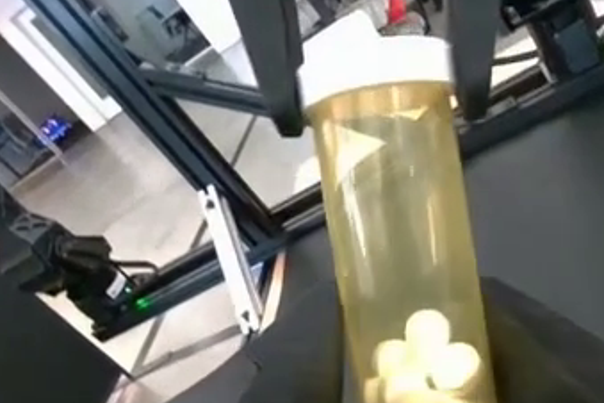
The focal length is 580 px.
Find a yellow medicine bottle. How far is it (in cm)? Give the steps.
Location: (375, 79)
Opposite edges: (331, 246), (469, 228)
Size in pixels = √((469 − 331)² + (246 − 228)²) = 139 px
Actual size ≈ 2.3 cm
Distance = focal length × actual size ÷ size in pixels = 580 × 2.3 ÷ 139 = 9.6 cm
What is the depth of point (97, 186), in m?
5.144
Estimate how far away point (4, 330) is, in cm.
209.3
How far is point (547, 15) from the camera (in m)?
0.488
